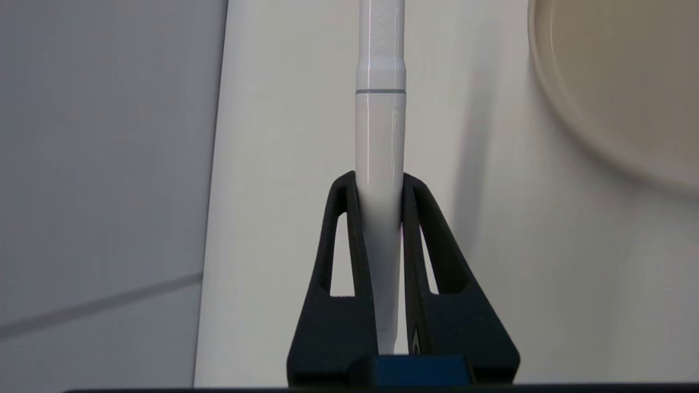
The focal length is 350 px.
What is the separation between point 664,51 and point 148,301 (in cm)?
42.9

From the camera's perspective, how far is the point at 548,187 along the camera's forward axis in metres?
0.231

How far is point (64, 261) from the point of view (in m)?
0.262

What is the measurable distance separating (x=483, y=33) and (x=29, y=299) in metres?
0.371

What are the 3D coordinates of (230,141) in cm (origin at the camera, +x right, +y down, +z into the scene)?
(-12.6, -6.0, 35.4)

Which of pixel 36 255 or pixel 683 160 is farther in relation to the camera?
pixel 36 255

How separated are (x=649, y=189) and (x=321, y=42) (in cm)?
26.1

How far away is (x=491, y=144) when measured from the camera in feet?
0.808

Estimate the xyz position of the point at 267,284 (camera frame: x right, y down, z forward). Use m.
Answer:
(-0.084, 0.080, 0.338)

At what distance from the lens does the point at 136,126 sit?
29.2 centimetres

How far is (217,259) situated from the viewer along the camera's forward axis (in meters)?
0.367

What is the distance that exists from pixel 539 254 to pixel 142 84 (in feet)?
1.096

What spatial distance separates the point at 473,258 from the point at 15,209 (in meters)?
0.315

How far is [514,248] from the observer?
241 millimetres

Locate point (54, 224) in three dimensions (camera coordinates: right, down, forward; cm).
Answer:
(-21.7, 1.7, 25.2)

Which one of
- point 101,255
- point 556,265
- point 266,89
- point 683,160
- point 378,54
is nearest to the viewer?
point 378,54

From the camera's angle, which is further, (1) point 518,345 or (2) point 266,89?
(2) point 266,89

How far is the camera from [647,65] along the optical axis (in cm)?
20.3

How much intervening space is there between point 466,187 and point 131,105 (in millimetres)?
274

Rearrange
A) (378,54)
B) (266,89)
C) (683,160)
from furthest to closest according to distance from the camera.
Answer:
(266,89), (683,160), (378,54)

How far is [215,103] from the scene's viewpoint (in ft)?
1.186

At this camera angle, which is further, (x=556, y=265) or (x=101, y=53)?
(x=101, y=53)

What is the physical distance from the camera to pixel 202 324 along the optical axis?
379 millimetres
